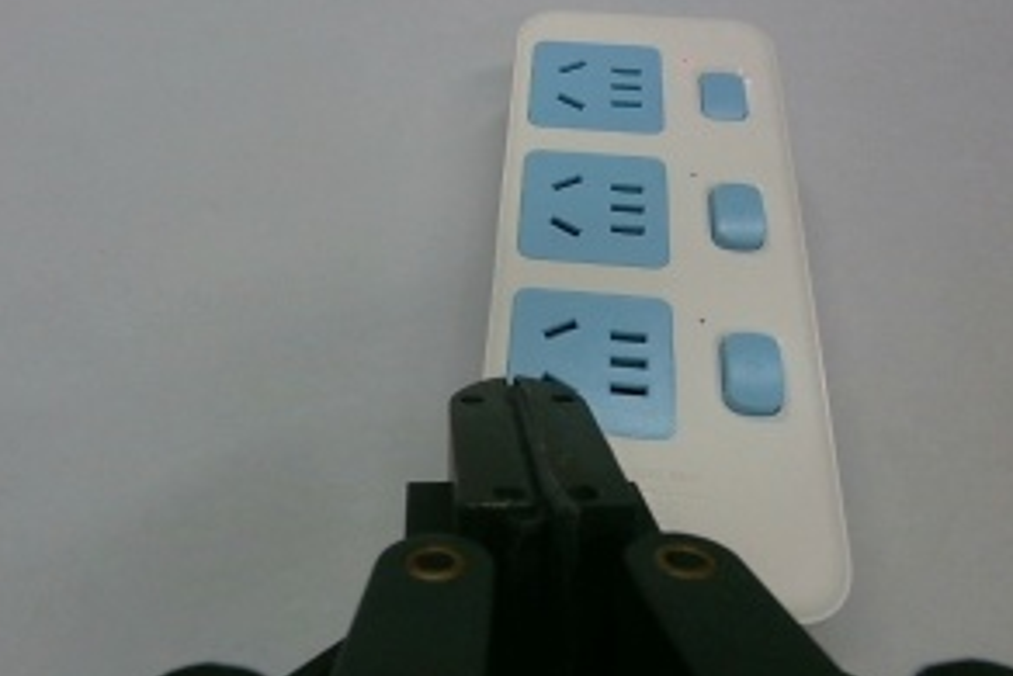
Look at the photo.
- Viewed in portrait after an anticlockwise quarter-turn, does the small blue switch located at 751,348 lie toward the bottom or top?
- Top.
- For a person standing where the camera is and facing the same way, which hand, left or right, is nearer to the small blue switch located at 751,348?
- Right.
